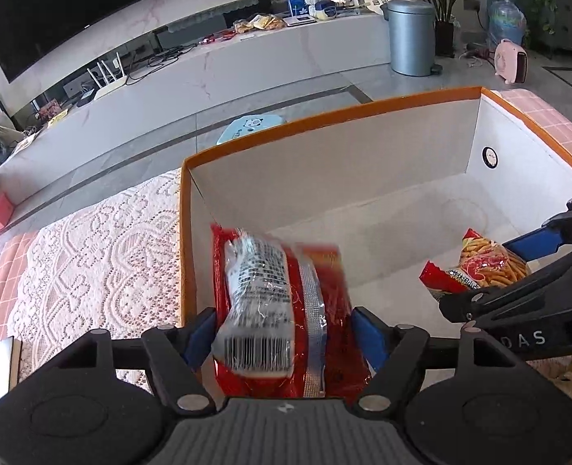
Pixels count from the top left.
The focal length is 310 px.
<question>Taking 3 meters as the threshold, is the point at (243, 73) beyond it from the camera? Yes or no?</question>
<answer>no</answer>
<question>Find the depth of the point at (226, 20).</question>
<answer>~1.37 meters</answer>
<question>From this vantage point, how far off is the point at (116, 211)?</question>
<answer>~0.40 meters</answer>
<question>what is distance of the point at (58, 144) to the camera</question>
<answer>~1.30 meters</answer>
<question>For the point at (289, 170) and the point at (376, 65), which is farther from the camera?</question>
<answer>the point at (376, 65)</answer>
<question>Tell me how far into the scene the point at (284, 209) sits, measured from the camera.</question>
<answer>~0.30 meters</answer>
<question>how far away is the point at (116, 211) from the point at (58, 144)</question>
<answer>~1.41 meters</answer>
